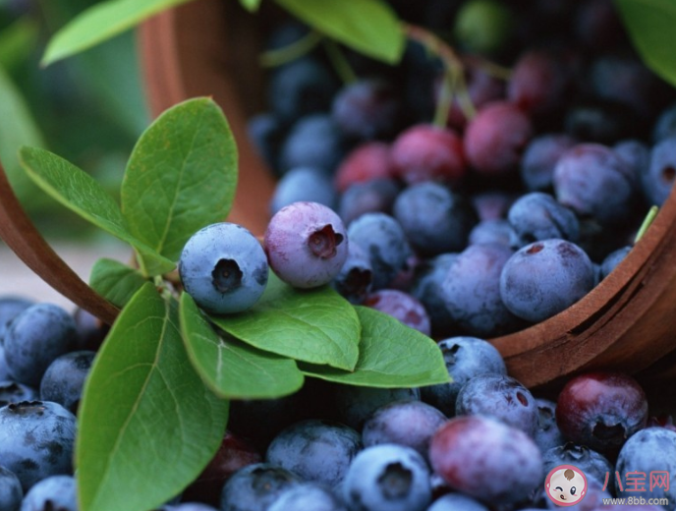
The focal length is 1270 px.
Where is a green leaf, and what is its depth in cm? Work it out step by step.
Position in the image: (181, 176)
Edges: (151, 247), (210, 99)
Size in pixels = sqrt((210 - 151)^2 + (247 - 99)^2) = 159 px
True size ≈ 2.5 cm
Depth = focal length * true size / size in pixels = 1270 * 2.5 / 159 = 20.0 cm
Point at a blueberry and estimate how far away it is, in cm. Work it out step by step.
Position in the image: (486, 459)
Edges: (432, 439), (540, 480)
Size in pixels = sqrt((540 - 432)^2 + (480 - 439)^2) = 116 px
True size ≈ 1.5 cm
Depth = focal length * true size / size in pixels = 1270 * 1.5 / 116 = 16.4 cm
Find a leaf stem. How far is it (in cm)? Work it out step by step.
Position in the image: (449, 67)
Edges: (422, 27), (468, 119)
Size in pixels = sqrt((468 - 422)^2 + (119 - 27)^2) = 103 px
True size ≈ 2.3 cm
Depth = focal length * true size / size in pixels = 1270 * 2.3 / 103 = 28.4 cm
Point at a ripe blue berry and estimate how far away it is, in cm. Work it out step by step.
Position in the image: (315, 450)
Edges: (266, 452), (361, 448)
Size in pixels = sqrt((361 - 266)^2 + (452 - 448)^2) = 95 px
True size ≈ 1.4 cm
Depth = focal length * true size / size in pixels = 1270 * 1.4 / 95 = 18.7 cm
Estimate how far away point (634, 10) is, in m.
0.258
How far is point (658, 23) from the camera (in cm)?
25.5
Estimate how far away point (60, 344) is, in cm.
21.2
